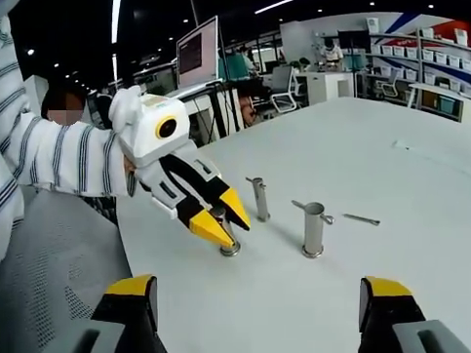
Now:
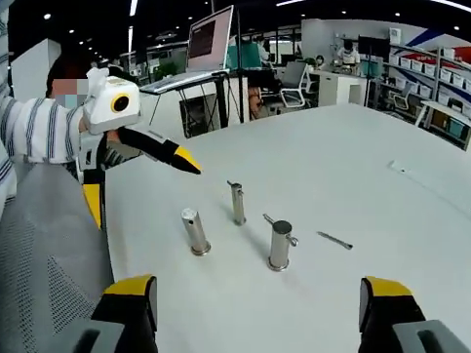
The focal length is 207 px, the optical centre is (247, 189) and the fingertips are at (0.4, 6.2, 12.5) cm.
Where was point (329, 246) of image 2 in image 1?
[357, 225]
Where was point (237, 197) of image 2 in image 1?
[259, 192]
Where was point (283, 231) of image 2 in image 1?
[316, 212]
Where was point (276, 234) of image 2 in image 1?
[309, 217]
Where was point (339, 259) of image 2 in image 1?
[369, 238]
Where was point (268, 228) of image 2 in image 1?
[299, 214]
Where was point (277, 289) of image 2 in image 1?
[314, 275]
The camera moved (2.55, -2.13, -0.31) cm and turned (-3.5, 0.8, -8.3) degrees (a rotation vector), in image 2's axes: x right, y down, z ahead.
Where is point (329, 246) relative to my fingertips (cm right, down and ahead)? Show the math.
Same point in image 1: (357, 225)
Lens distortion: too large to triangulate
Depth by eye ≈ 24.9 cm
Right of the camera ≈ 10.7 cm
Down from the camera ≈ 7.4 cm
From the fingertips = (right, down, depth) - fingertips = (10.7, 7.4, 24.9) - (0.4, 6.2, 12.5) = (10.3, 1.2, 12.4) cm
Between the fingers? no
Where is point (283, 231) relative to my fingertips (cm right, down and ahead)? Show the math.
Same point in image 1: (316, 212)
Lens distortion: too large to triangulate
Depth by eye ≈ 19.2 cm
Right of the camera = (x - centre x) × depth / focal length = (283 - 247) × 19.2 / 207 = 3.3 cm
Down from the camera = (y - centre y) × depth / focal length = (231 - 189) × 19.2 / 207 = 3.9 cm
From the fingertips = (right, down, depth) - fingertips = (3.3, 3.9, 19.2) - (0.4, 6.2, 12.5) = (2.9, -2.3, 6.7) cm
Between the fingers? no
